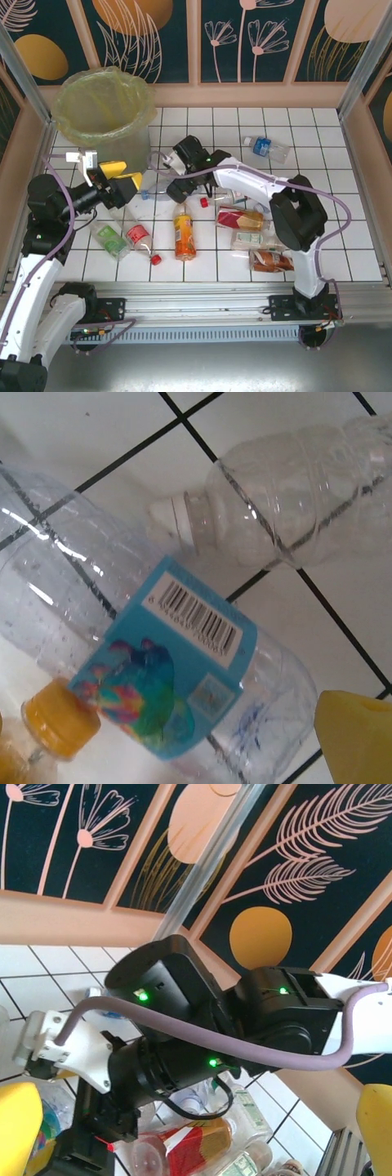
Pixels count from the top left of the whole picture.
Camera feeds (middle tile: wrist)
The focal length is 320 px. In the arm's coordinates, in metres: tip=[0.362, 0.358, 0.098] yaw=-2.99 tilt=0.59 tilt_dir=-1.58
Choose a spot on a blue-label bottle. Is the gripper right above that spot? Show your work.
Blue-label bottle: pixel (121, 637)
Going straight down, the gripper lands at: (152, 699)
Gap right in the picture ≈ -0.010 m
Gap up in the picture ≈ 0.021 m
Picture right, in the arm's axes = (cos(yaw), sin(yaw)) = (cos(-2.99), sin(-2.99)) = (-0.989, -0.151)
Picture up, in the arm's axes = (-sin(yaw), cos(yaw)) = (0.151, -0.989)
Move = gap right · picture right + gap up · picture up = -0.010 · (-0.989, -0.151) + 0.021 · (0.151, -0.989) = (0.013, -0.019) m
New position = tip + move = (0.362, 0.358) + (0.013, -0.019) = (0.375, 0.339) m
Distance to move = √(0.013² + (-0.019)²) = 0.023 m
Lined up (within 0.02 m)? 0.023 ≥ 0.02, so no
